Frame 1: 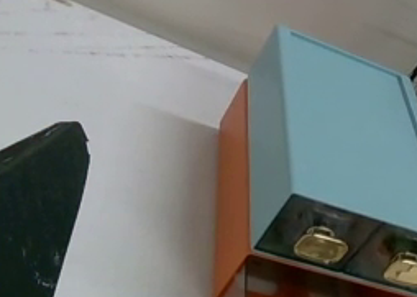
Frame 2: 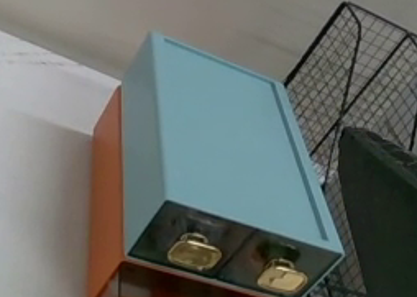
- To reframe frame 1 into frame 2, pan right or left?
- Right.
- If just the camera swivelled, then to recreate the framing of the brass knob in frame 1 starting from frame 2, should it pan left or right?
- Left.
